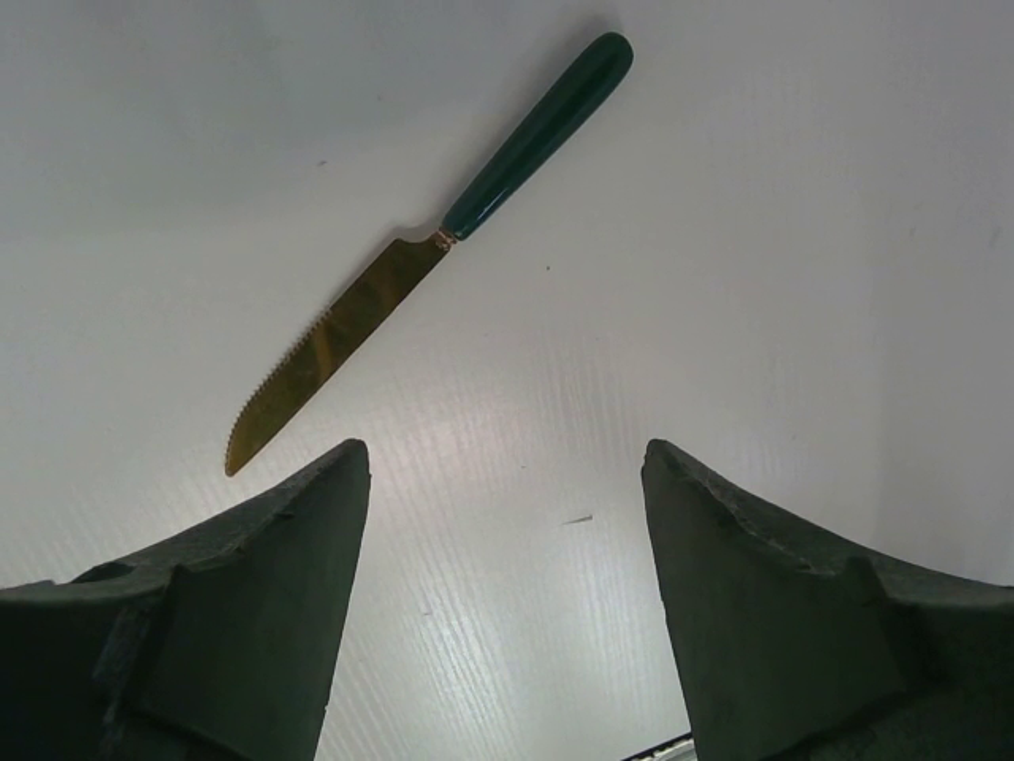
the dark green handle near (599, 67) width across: 13 mm
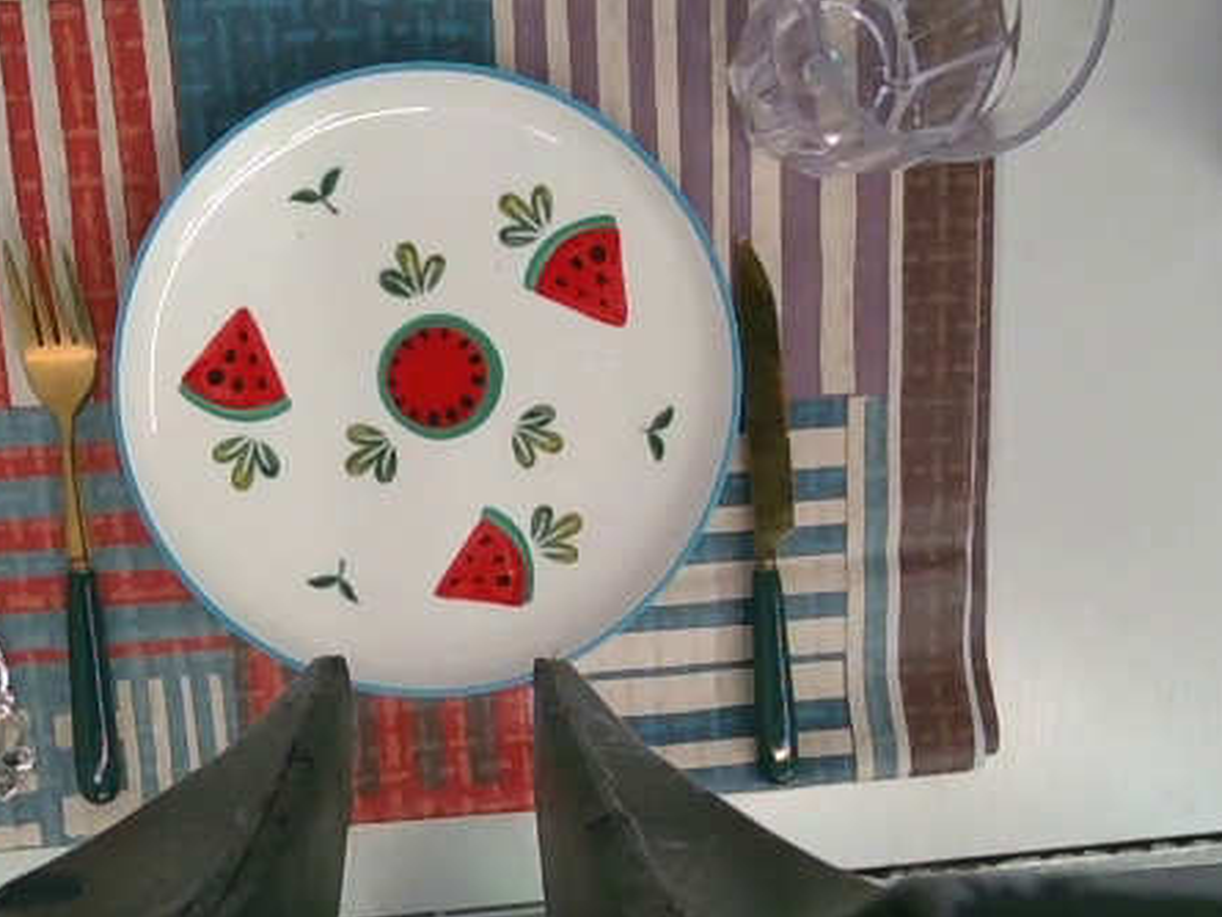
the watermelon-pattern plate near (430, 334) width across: 206 mm
